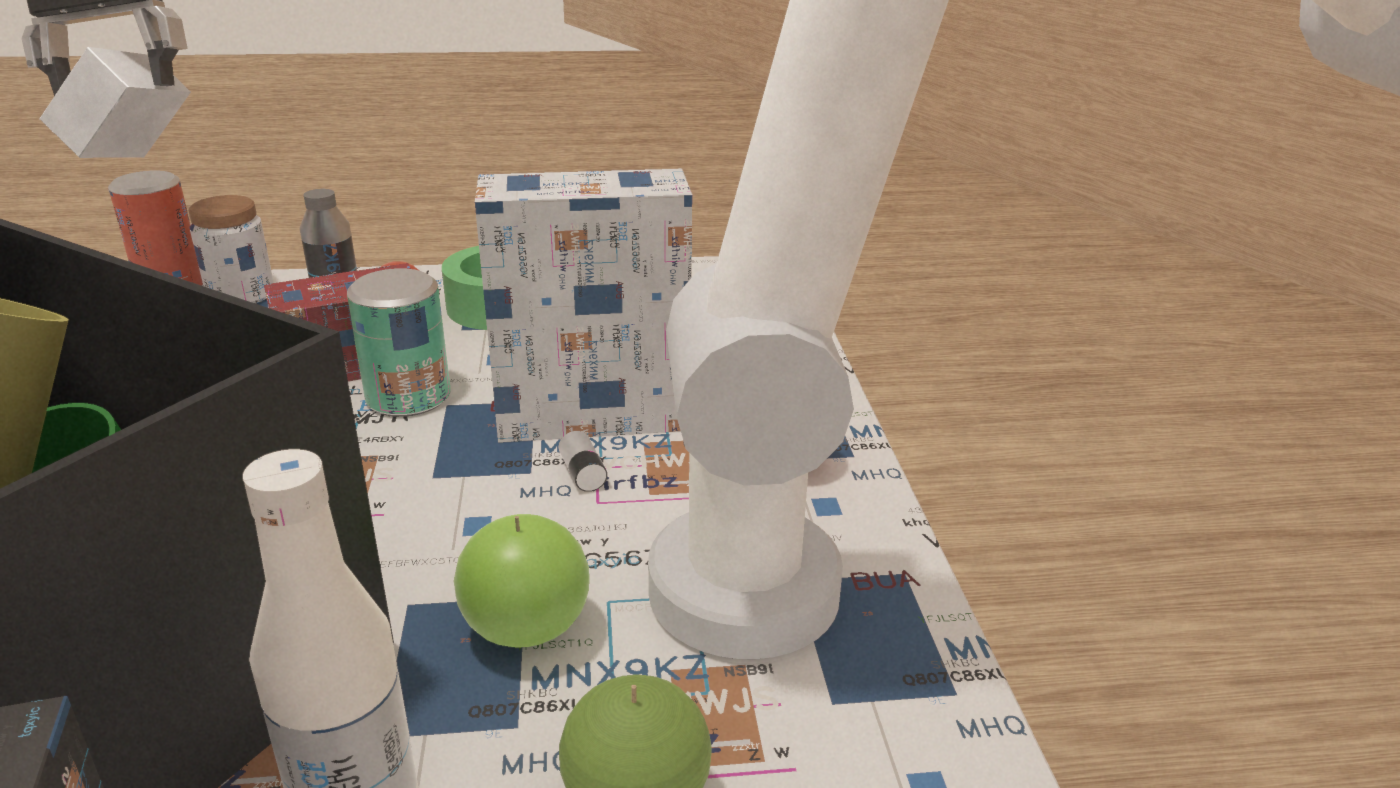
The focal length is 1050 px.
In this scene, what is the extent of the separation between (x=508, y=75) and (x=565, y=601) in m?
4.27

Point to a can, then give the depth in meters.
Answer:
(155,223), 1.057 meters

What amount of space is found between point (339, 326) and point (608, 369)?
260mm

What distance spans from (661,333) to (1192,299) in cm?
217.4

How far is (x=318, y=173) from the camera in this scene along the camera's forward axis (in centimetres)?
336.4

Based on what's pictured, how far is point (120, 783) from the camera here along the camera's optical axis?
1.673 feet

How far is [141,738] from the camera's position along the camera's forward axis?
20.22 inches

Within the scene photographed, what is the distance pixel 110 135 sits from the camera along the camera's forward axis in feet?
2.73

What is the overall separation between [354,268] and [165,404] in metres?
0.45

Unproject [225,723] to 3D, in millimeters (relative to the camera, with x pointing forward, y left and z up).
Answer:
(559, 253, -176)

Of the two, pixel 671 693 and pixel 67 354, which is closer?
pixel 671 693

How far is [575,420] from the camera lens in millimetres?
868

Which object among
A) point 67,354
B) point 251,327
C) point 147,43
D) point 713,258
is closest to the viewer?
point 251,327

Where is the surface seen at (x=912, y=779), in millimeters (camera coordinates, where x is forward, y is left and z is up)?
(577, -117, -213)

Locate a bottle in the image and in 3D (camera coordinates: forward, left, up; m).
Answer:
(326,235), at (1.059, 0.378, 0.160)

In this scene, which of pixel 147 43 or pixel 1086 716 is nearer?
pixel 147 43

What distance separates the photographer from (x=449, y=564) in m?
0.73

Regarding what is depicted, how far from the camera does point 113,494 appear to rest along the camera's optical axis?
465mm

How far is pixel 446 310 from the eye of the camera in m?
1.08
